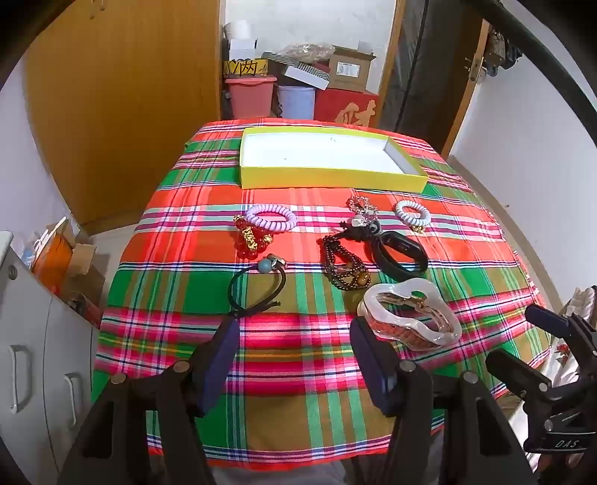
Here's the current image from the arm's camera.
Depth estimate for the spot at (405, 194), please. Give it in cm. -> About 31.6 centimetres from the camera.
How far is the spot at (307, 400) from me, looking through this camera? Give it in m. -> Maybe 0.143 metres.
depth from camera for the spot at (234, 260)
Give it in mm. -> About 215 millimetres.
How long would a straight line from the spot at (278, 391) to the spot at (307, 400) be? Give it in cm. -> Straight line: 2.2 centimetres.
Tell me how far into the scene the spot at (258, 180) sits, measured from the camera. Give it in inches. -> About 10.8 inches.
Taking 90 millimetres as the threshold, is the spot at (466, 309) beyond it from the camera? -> yep
